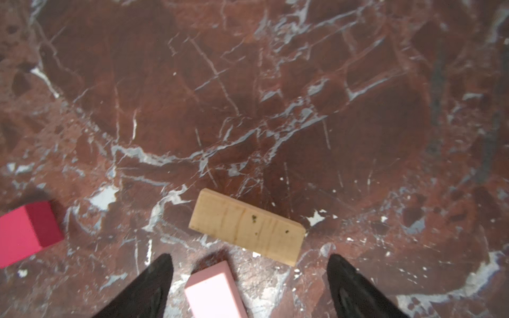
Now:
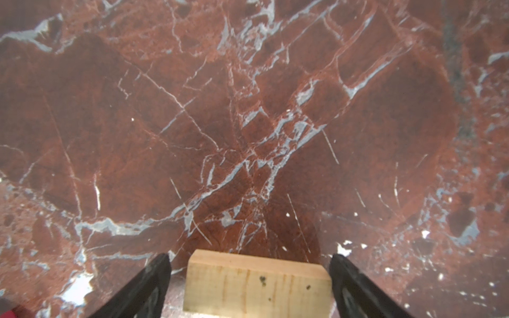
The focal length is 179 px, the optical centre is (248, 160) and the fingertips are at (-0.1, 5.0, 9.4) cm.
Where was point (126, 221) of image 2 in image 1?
[153, 153]
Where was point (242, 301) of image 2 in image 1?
[235, 230]
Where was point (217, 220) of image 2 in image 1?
[225, 170]
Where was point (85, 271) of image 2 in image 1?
[113, 184]
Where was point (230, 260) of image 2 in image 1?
[231, 199]
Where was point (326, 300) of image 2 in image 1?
[298, 245]
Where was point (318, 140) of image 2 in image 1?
[318, 126]
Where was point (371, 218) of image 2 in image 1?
[345, 197]
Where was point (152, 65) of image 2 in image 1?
[198, 34]
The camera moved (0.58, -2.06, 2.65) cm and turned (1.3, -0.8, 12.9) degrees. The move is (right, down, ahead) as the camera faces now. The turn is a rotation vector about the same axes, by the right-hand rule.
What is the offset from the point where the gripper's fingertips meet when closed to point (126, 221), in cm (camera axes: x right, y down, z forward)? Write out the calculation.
Same point in image 1: (153, 153)
Lens distortion: small, but non-square pixels can throw off triangulation
Depth ≈ 10.8 cm
Right of the camera ≈ -7.4 cm
Down from the camera ≈ 3.5 cm
Offset = (right, down, depth) - fingertips = (-7.4, 3.5, 10.8) - (-0.1, 5.0, 9.4) = (-7.3, -1.5, 1.4) cm
Between the fingers? no
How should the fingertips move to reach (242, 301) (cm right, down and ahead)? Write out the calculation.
Same point in image 1: (235, 230)
Lens distortion: small
With the camera's turn undone = (235, 230) rotated by (-1.3, 0.8, -12.9) degrees = (254, 236)
Shift in y = 236 - 301 = -65 px
Pixels from centre = 236 - 160 = 76 px
Depth = (focal length × move down - pixels from centre × move ahead) / shift = (179 × (-2.06) - 76 × 2.65) / (-65) = (-368.74 - 201.4) / (-65) = -570.14 / (-65) = 8.8 cm
Right of the camera ≈ -0.3 cm
Down from the camera ≈ 6.5 cm
Offset = (right, down, depth) - fingertips = (-0.3, 6.5, 8.8) - (-0.1, 5.0, 9.4) = (-0.2, 1.5, -0.6) cm
Between the fingers? yes
